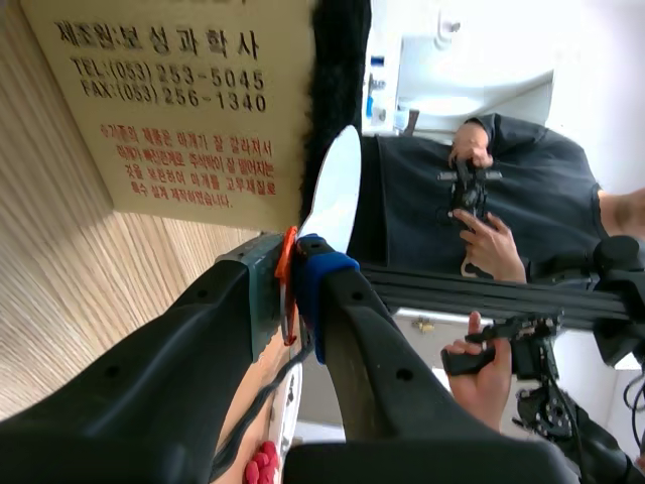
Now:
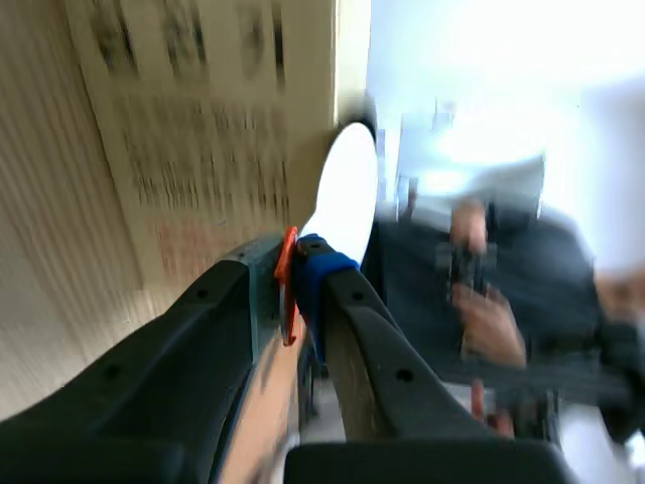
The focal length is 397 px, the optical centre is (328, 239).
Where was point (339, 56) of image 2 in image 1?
out of view
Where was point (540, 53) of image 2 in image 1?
out of view
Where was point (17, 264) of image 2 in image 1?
out of view
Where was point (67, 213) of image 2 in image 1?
out of view
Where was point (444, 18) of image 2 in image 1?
out of view
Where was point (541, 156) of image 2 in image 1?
[551, 74]
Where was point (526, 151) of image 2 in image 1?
[536, 65]
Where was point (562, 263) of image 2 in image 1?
[568, 182]
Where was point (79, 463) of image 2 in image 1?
on the gripper
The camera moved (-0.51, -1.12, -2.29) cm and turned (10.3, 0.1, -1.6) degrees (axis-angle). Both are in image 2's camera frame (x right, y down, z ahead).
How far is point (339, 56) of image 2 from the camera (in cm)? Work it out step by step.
Same point in image 1: out of view, so can't triangulate
Estimated depth ≈ 13.4 cm
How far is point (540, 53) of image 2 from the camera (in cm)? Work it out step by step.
Same point in image 1: out of view, so can't triangulate
Estimated depth ≈ 189.9 cm
